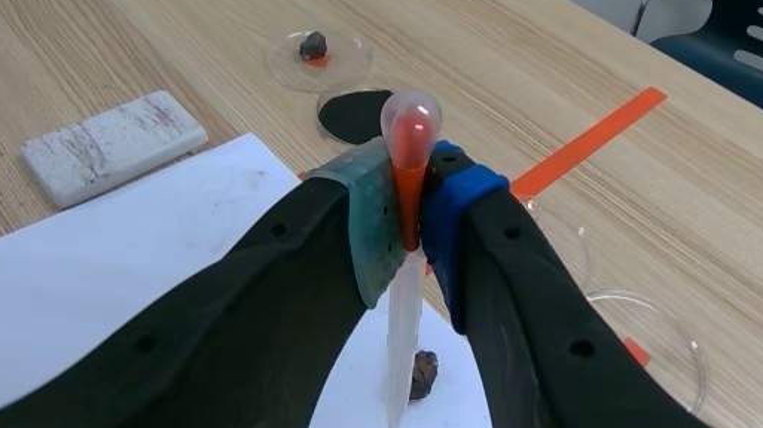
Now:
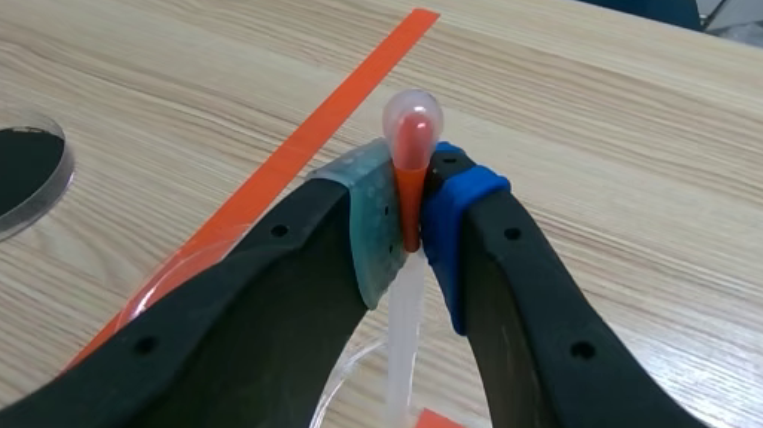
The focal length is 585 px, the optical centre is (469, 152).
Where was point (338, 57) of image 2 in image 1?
[594, 106]
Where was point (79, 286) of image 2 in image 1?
hidden
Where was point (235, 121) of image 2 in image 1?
[523, 128]
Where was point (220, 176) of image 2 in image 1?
[513, 161]
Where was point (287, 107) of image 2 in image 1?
[557, 130]
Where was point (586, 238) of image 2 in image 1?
[744, 279]
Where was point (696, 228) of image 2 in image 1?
out of view
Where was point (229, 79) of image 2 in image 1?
[520, 99]
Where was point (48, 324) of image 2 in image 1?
hidden
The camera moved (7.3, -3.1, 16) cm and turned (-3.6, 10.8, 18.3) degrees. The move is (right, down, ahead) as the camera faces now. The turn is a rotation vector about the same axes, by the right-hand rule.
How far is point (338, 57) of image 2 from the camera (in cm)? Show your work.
Match in image 1: (594, 106)
Lens distortion: small
Corrected for the turn = (594, 106) rotated by (3.6, -10.8, -18.3) degrees = (458, 51)
Parallax in x = 458 - 338 = 120 px
Pixels from centre = 458 - 469 = -11 px
Depth = (focal length * move right - pixels from centre * move ahead) / parallax = (585 * 7.3 - (-11) * 16) / 120 = (4270.5 - (-176)) / 120 = 4446.5 / 120 = 37.1 cm
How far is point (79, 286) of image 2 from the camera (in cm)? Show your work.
Match in image 1: hidden, so can't triangulate
Depth by eye ~ 24.8 cm
